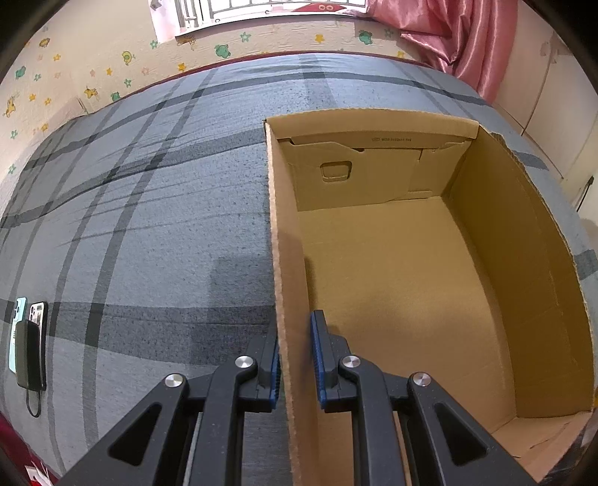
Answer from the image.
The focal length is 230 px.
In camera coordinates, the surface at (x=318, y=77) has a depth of forty-five centimetres.
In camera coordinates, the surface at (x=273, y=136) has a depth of sixteen centimetres.
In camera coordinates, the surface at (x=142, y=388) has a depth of sixteen centimetres.
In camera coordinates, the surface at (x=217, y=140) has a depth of thirty-four centimetres.
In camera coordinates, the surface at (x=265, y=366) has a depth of eight centimetres.
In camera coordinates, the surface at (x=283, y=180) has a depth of fifteen centimetres.
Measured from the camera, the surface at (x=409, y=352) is seventeen centimetres away.
